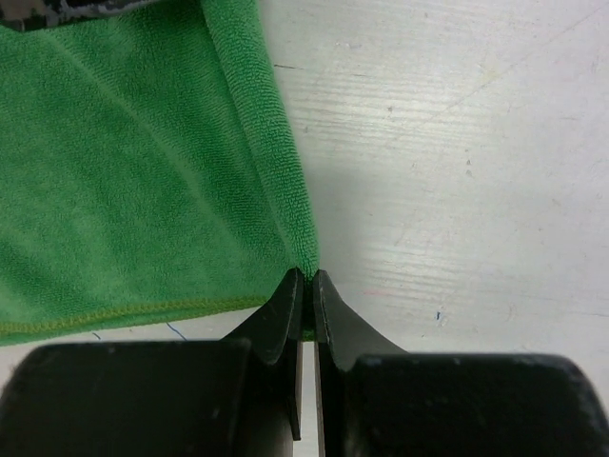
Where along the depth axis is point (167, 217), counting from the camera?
Its depth is about 18.1 centimetres.
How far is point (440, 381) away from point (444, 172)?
That's roughly 16.0 centimetres.
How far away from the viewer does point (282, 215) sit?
15.2 centimetres or so.
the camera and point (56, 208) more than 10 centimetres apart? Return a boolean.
true
